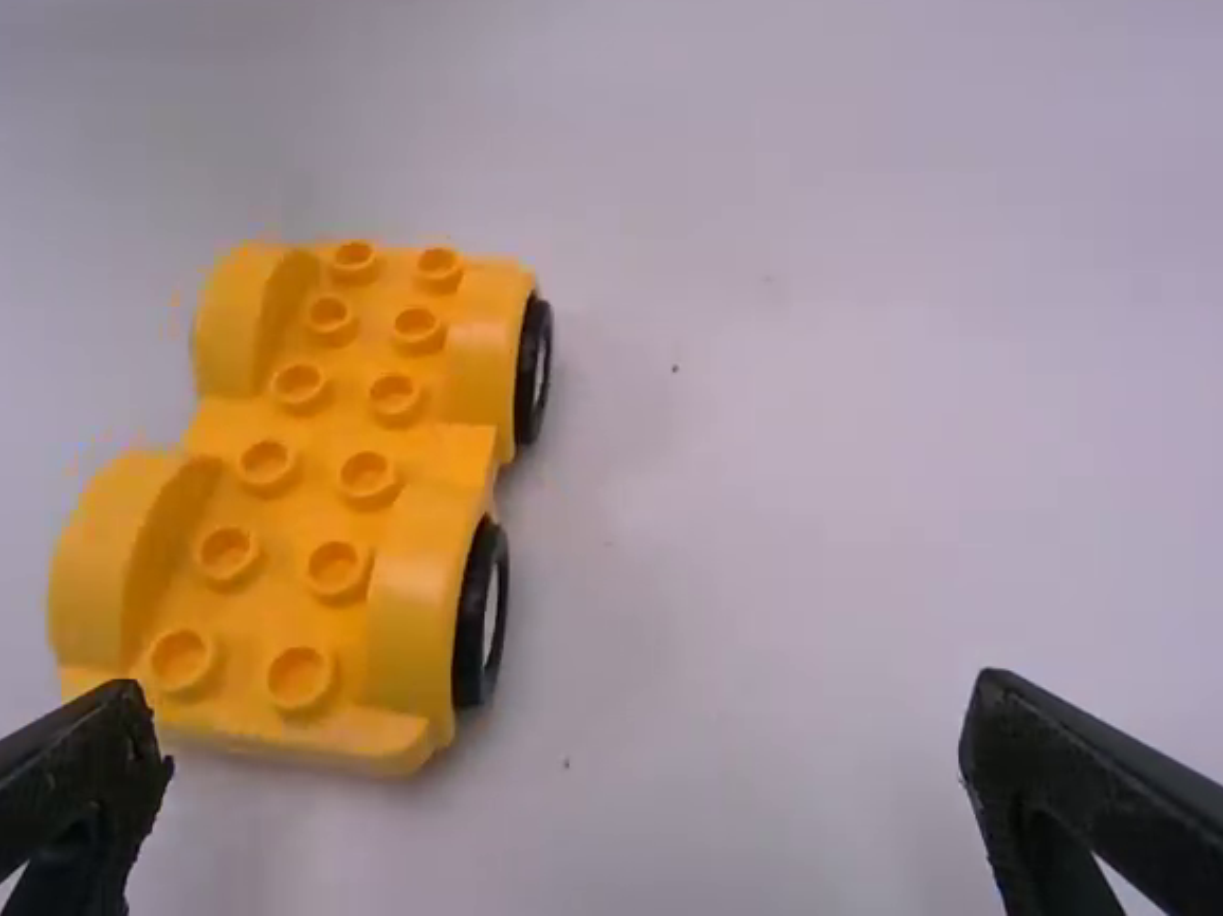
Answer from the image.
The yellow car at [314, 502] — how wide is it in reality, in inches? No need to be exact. 2in
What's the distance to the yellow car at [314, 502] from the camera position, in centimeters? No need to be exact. 13cm
